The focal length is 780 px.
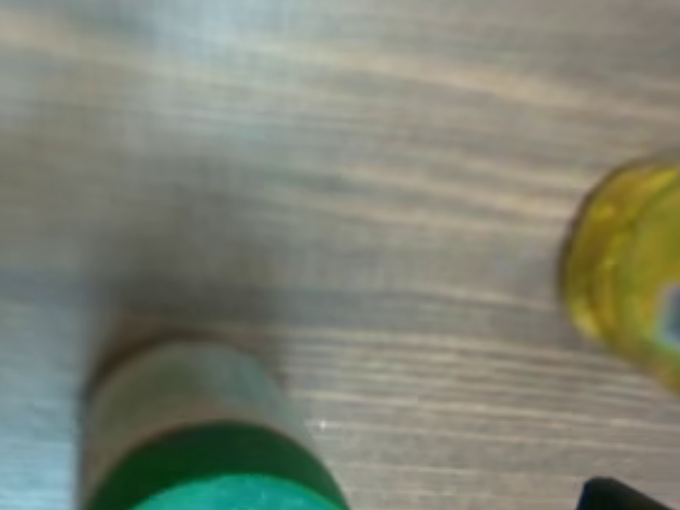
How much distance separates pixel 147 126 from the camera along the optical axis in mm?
218

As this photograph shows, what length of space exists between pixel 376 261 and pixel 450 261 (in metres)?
0.024

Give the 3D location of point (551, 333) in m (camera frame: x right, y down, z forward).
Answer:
(0.067, 0.025, 0.272)

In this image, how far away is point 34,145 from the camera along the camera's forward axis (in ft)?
0.686

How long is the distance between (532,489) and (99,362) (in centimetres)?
15.4

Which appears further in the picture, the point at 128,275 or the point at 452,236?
the point at 452,236

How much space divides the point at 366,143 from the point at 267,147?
1.18 inches

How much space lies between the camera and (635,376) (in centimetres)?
28.5

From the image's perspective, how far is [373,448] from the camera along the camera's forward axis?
26.3cm

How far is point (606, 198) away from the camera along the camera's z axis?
259mm

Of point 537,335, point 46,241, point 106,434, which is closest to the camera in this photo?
point 106,434

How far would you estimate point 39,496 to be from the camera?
233 mm

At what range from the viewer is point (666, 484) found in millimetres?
299

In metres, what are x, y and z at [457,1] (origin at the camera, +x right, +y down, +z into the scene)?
(0.033, -0.074, 0.236)

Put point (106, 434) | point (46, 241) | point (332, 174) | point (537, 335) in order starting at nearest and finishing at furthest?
1. point (106, 434)
2. point (46, 241)
3. point (332, 174)
4. point (537, 335)

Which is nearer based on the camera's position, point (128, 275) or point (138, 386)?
point (138, 386)

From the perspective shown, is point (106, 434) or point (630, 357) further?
point (630, 357)

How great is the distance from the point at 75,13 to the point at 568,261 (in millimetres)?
169

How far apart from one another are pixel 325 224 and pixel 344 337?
3.7cm

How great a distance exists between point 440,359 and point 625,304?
0.185ft

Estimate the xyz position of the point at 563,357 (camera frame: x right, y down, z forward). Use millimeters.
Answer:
(71, 33, 275)

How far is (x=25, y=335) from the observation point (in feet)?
0.723

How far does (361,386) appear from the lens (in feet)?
0.841
